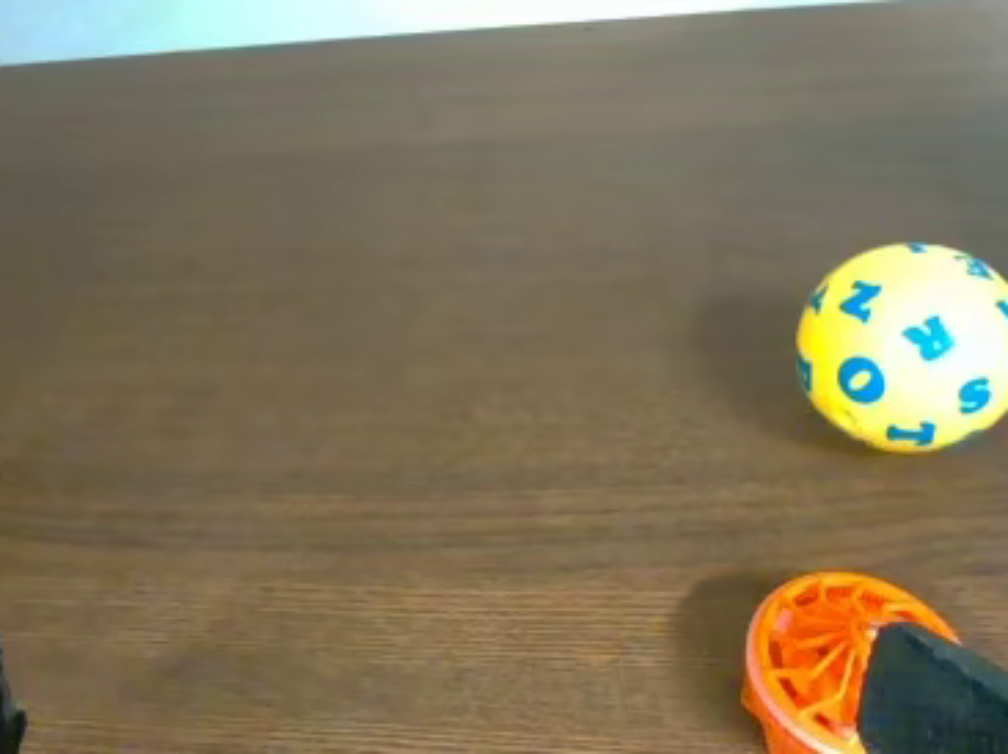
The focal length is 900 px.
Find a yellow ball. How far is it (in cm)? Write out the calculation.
Pixel: (912, 326)
Edges: (915, 243), (915, 452)
Apparent size = 452 - 243 = 209 px
Actual size ≈ 6.3 cm
Distance = focal length * actual size / apparent size = 900 * 6.3 / 209 = 27.1 cm
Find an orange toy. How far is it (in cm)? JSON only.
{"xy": [824, 609], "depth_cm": 22.7}
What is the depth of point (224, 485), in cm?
31.3
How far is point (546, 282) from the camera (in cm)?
37.9
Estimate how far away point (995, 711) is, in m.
0.073
